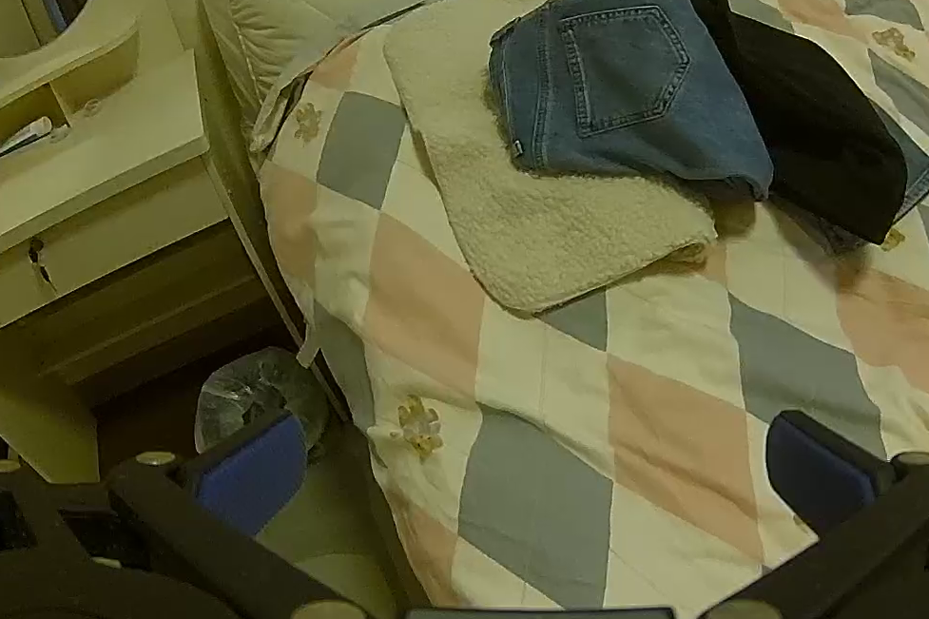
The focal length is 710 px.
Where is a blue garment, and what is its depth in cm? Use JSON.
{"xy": [611, 77], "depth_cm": 65.5}
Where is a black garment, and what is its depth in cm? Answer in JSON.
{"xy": [839, 163], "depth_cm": 62.0}
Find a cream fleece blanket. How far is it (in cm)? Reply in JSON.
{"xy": [543, 241], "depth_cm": 67.1}
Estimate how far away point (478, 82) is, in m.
0.769
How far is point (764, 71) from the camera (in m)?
0.644
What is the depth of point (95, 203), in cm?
80.4
